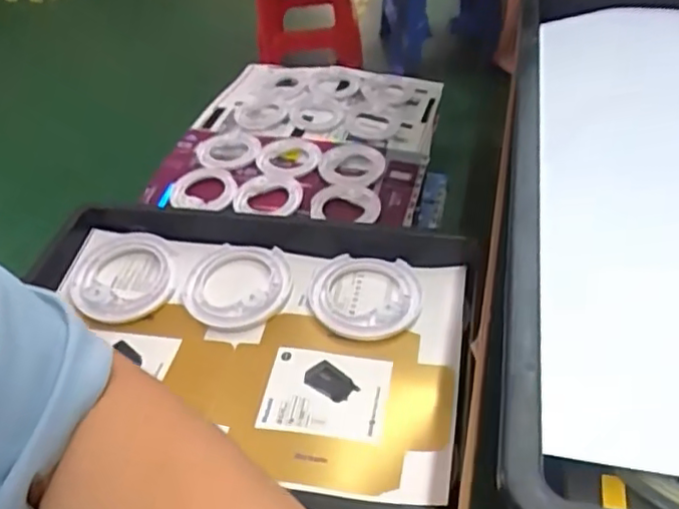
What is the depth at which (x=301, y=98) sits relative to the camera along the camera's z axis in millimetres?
1503

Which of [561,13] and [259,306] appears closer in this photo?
[561,13]

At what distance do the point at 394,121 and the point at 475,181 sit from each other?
26.4 centimetres

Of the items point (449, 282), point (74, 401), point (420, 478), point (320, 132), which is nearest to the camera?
point (74, 401)

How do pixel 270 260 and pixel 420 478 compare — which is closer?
pixel 420 478

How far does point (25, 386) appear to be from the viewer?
9.86 inches

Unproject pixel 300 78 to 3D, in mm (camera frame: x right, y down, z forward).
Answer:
(-102, -458, 1625)

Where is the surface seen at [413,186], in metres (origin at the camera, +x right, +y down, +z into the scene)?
(0.150, -0.137, 1.261)

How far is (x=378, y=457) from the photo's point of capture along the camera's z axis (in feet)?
1.957

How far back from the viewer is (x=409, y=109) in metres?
1.503

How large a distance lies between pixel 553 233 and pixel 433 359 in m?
0.192

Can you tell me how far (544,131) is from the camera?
0.582 meters

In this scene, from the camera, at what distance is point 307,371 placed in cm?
68.4

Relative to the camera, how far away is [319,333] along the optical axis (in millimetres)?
713

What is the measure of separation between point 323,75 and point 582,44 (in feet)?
3.609

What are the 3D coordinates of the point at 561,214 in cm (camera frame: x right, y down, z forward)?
(23.7, -4.2, 66.8)

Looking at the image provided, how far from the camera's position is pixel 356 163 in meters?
1.276

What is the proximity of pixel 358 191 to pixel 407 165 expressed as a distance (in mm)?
159

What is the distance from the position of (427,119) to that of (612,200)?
0.900 m

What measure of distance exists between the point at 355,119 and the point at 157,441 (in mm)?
1287

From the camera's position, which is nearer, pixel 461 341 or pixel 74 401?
pixel 74 401

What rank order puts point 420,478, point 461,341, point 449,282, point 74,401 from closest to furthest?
point 74,401
point 420,478
point 461,341
point 449,282

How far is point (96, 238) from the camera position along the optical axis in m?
0.861
